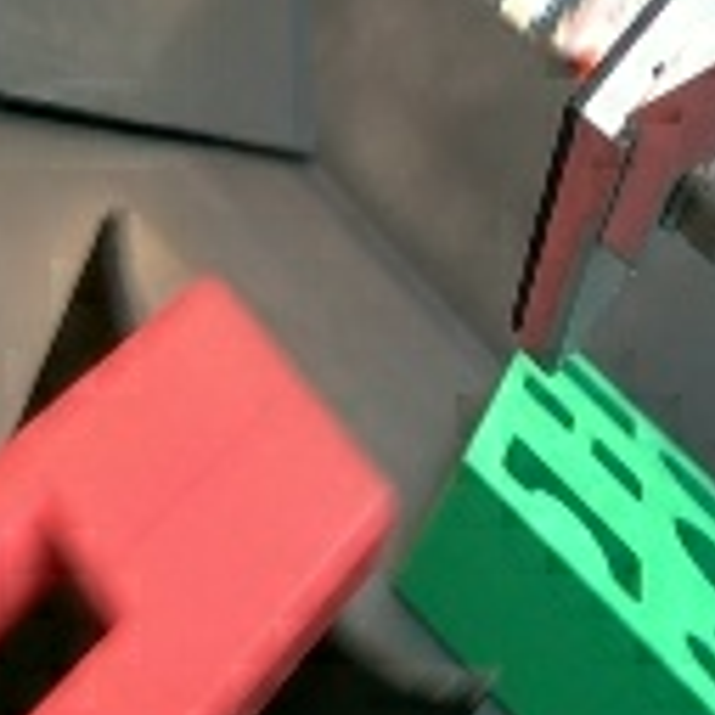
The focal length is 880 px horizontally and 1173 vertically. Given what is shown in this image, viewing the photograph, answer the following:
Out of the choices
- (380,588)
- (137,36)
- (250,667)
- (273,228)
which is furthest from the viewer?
(273,228)

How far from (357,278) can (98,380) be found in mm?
373

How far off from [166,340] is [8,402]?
110 mm

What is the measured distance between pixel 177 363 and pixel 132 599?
0.130 ft

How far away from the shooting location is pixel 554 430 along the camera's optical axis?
0.407 meters

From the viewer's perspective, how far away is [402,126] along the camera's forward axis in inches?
24.61

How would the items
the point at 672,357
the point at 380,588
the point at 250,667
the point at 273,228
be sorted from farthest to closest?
the point at 672,357 → the point at 273,228 → the point at 380,588 → the point at 250,667

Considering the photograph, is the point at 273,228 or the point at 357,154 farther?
the point at 357,154

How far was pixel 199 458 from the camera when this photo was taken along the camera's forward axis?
0.173m

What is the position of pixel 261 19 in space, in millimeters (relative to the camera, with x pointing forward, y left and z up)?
(598, 67, 177)

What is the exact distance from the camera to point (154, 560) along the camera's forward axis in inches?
6.38

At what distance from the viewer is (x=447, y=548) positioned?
32.9 centimetres

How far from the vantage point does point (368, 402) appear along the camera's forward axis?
43.6 centimetres

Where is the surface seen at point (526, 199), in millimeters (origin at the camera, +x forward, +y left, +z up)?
(594, -113, 80)

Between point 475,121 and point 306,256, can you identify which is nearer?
point 306,256

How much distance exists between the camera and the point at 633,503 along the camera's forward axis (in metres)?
0.406

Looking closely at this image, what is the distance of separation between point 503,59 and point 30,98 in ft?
1.079

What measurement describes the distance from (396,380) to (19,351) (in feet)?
0.756

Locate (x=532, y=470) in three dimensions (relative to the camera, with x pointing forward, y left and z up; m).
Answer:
(0.374, -0.072, -0.034)

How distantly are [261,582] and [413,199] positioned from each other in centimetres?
47.4

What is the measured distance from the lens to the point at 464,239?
1.992 feet

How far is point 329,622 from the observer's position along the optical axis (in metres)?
0.176

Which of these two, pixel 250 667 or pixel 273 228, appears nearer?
pixel 250 667
